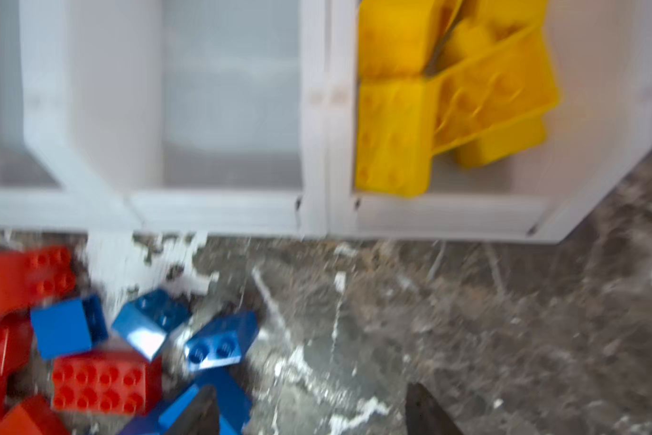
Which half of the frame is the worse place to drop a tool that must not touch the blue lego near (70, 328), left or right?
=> left
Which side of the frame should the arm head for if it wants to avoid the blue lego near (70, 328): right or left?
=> right
